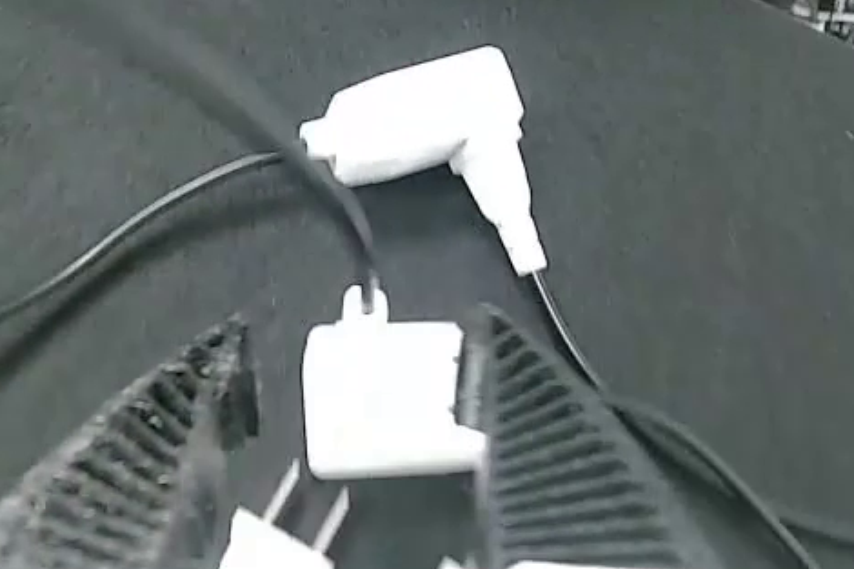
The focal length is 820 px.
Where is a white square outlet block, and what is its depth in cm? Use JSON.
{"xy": [384, 400], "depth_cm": 18.5}
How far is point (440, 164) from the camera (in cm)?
23.8
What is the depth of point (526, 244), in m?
0.22
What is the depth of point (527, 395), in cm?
10.7
